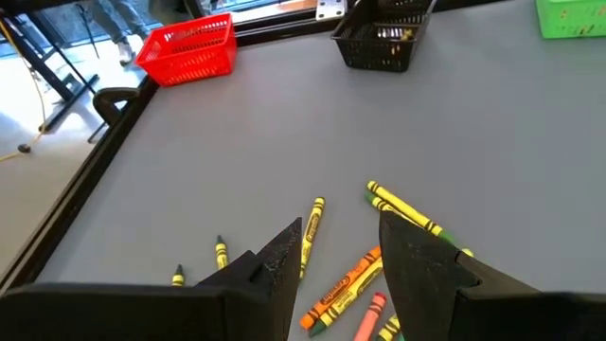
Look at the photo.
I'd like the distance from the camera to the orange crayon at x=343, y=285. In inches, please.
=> 9.1
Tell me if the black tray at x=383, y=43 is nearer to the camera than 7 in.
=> no
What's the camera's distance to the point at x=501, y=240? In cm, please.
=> 23.8
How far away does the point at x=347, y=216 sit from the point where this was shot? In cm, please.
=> 28.1
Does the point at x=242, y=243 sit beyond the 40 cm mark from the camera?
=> no
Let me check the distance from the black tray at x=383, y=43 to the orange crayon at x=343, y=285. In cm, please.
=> 30.1
